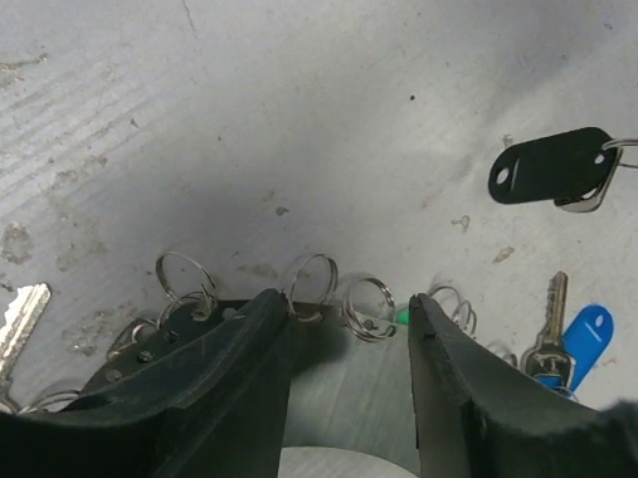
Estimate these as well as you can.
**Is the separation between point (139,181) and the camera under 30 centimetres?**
yep

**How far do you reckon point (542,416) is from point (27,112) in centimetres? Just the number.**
15.1

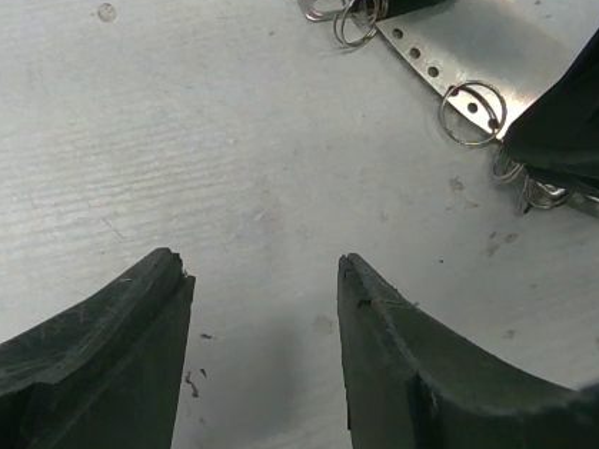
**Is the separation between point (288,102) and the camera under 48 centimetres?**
yep

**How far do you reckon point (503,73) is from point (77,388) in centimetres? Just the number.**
20.8

